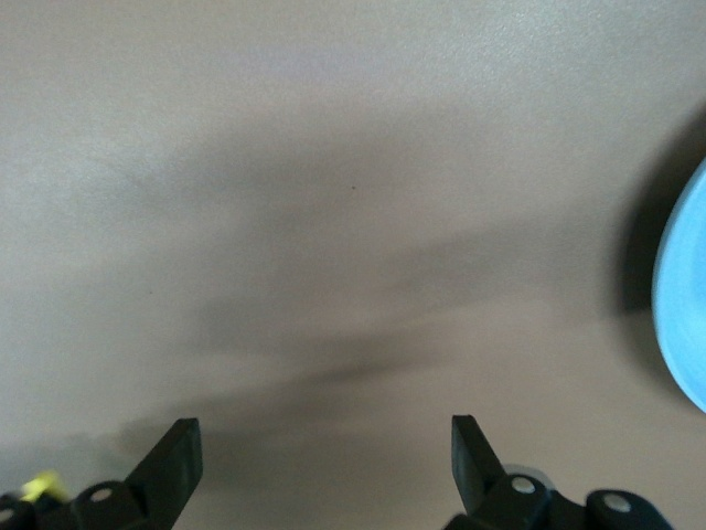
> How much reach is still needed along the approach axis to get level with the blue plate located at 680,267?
Close to 0.034 m.
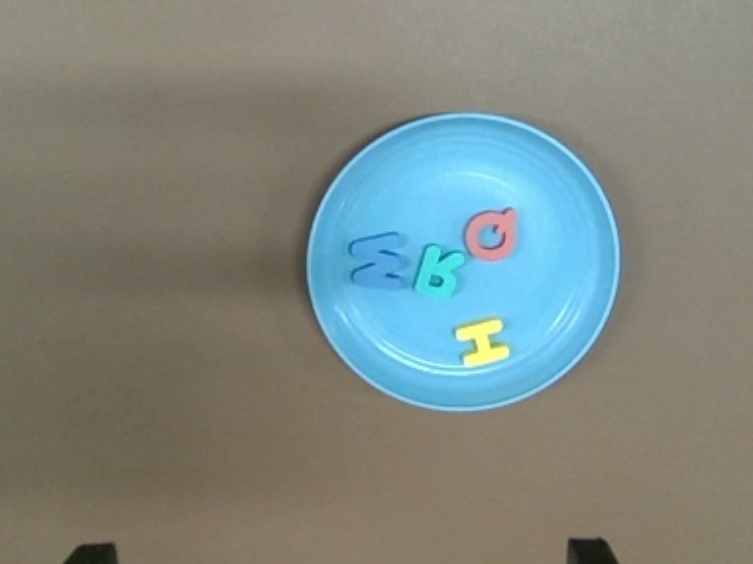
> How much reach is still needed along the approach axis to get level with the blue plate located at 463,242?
Close to 0.338 m.
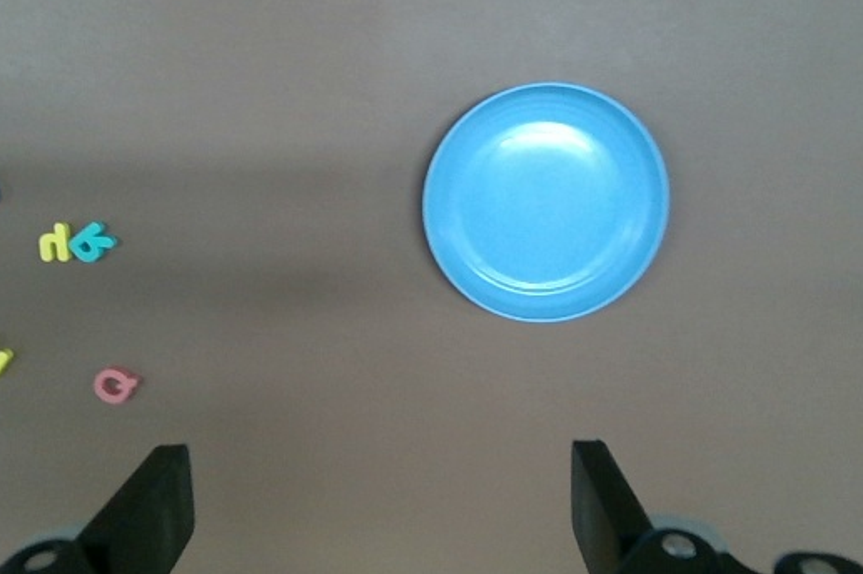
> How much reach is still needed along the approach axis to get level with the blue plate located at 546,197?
Close to 0.382 m.
